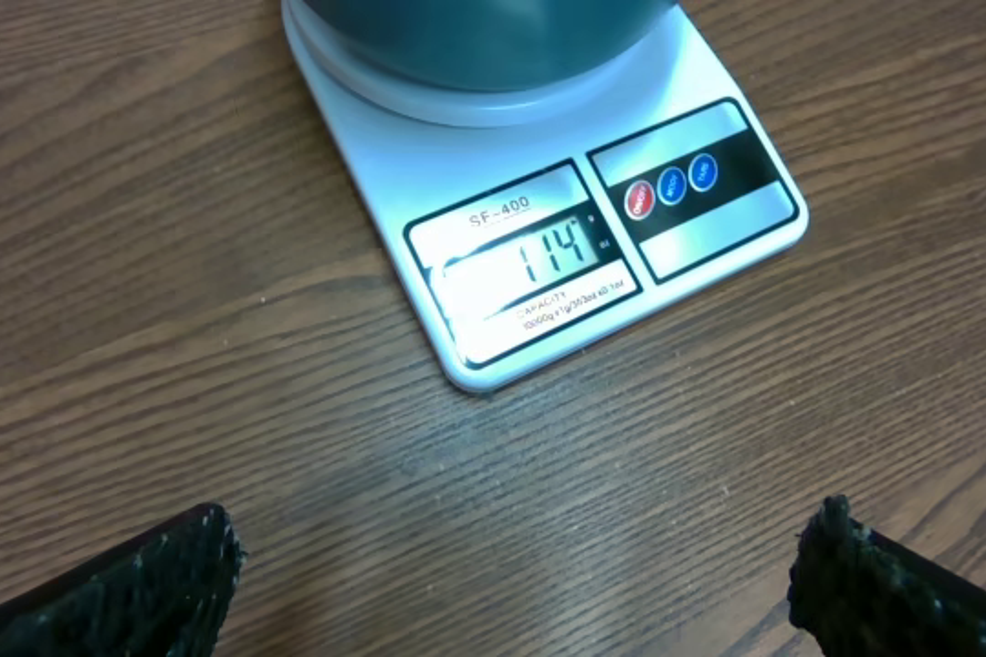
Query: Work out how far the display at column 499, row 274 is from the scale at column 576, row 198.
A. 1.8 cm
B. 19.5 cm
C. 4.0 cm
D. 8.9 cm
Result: C. 4.0 cm
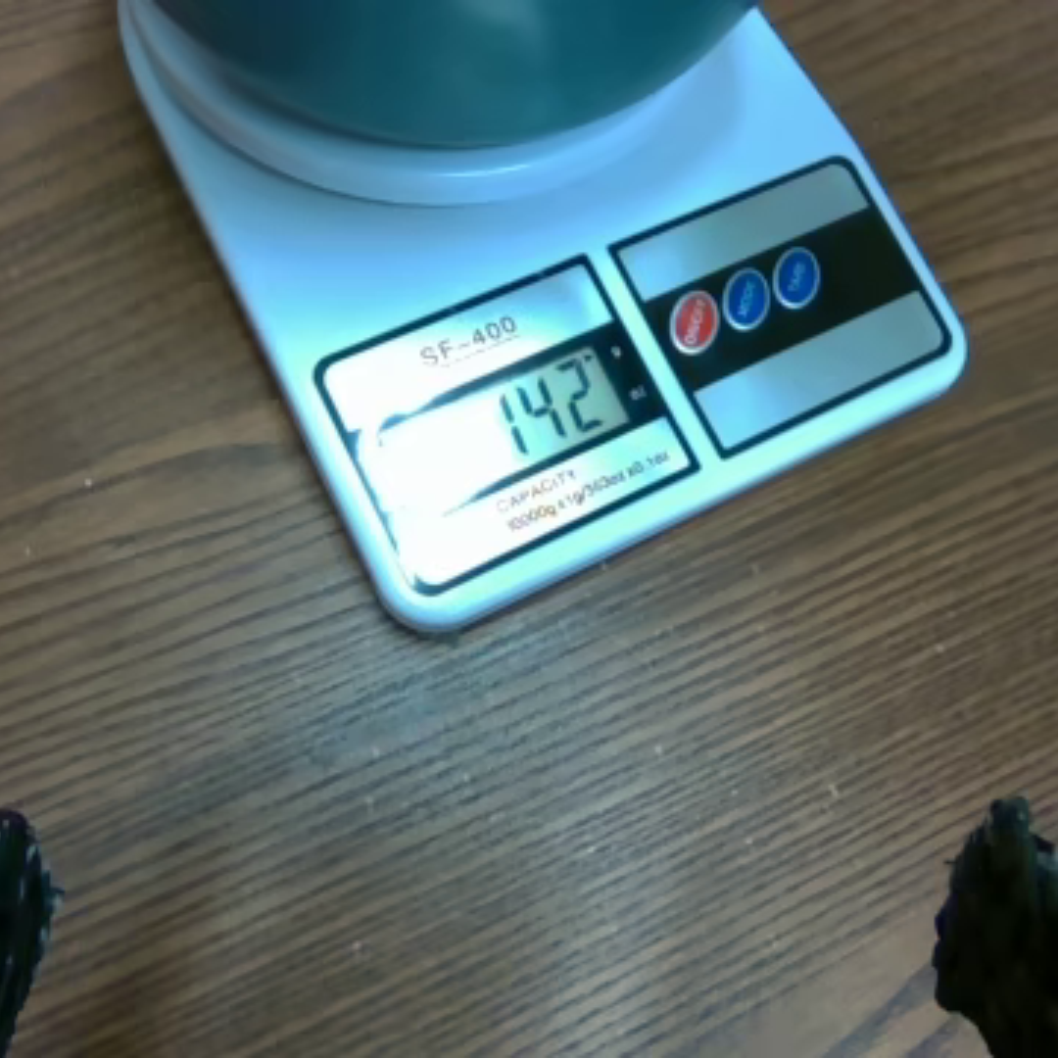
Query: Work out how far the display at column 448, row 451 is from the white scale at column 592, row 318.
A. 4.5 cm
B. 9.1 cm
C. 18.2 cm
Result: A. 4.5 cm
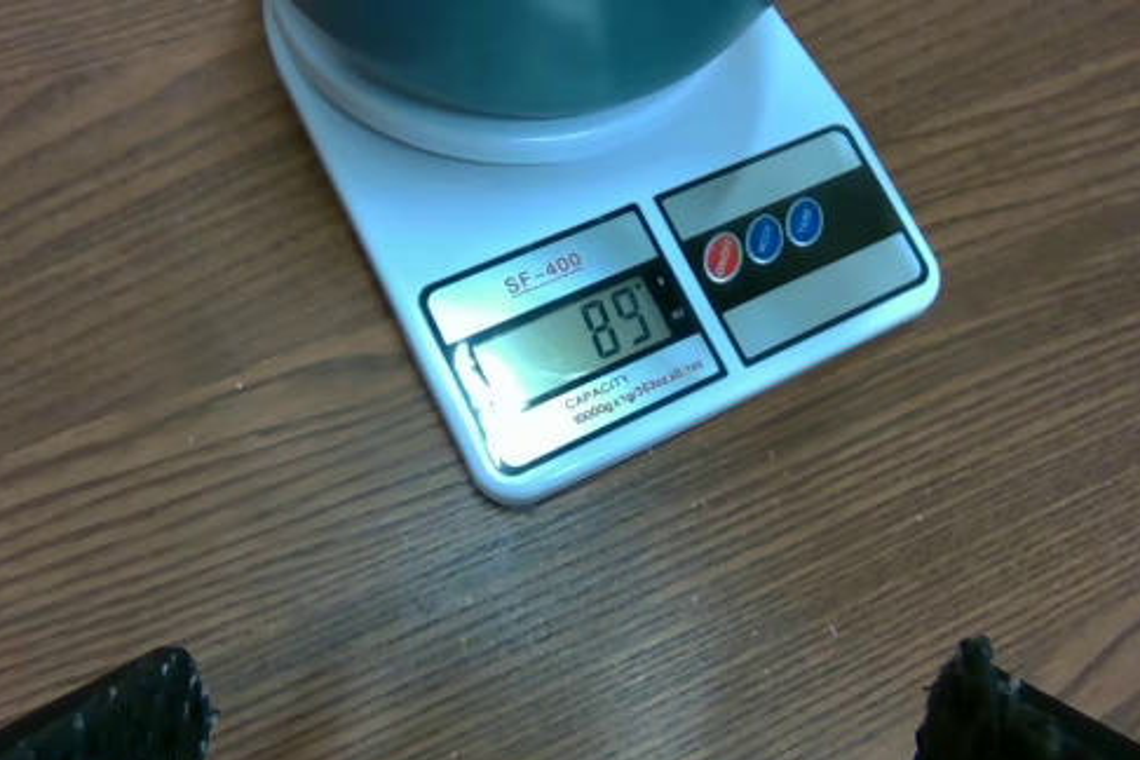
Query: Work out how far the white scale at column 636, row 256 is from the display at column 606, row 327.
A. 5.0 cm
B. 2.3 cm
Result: B. 2.3 cm
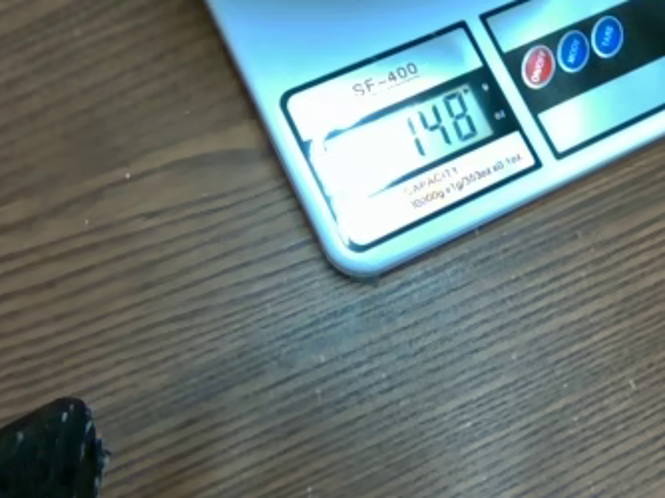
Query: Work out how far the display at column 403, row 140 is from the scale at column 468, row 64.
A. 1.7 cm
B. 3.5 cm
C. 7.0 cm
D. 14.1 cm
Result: B. 3.5 cm
